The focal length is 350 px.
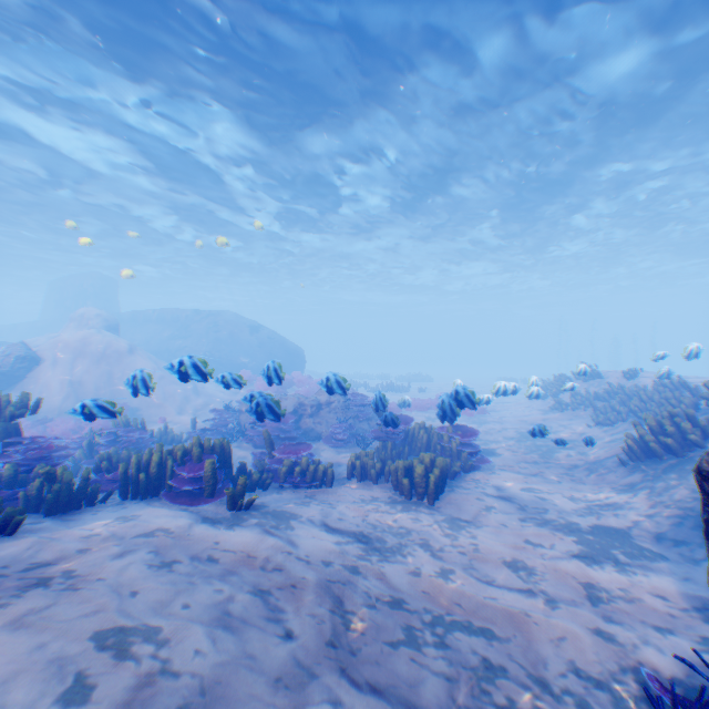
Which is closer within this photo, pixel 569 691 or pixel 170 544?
pixel 569 691

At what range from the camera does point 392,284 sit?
4938cm

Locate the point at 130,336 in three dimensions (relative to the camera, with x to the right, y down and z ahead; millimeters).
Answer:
(-18302, -1491, 28922)

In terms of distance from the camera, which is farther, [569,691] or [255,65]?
[255,65]

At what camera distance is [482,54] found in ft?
38.0

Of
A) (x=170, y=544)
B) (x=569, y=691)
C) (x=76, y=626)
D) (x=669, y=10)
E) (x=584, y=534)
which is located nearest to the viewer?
(x=76, y=626)

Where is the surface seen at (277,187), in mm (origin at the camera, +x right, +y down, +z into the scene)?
(-4524, -9796, 20828)

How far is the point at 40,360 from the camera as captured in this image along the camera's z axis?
15344 millimetres

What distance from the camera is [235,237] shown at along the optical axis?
97.5 ft

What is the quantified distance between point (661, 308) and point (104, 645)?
100m

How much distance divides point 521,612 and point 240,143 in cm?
1917

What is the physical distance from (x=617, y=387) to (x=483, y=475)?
9.13 meters

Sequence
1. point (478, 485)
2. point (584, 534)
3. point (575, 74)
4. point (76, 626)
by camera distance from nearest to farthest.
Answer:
1. point (76, 626)
2. point (584, 534)
3. point (478, 485)
4. point (575, 74)

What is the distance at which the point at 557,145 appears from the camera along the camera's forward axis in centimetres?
1662

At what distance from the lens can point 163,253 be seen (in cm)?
3425

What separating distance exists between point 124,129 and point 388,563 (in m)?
19.5

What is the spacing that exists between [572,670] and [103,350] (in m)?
18.8

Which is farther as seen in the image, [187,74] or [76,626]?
[187,74]

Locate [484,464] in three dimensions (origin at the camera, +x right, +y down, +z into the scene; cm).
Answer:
(344, 292, 938)

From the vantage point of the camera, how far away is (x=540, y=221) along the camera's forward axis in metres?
26.0

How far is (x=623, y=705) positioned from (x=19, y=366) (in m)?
20.3

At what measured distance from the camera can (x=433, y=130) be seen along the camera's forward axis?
15.5 metres

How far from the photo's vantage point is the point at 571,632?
3.68m
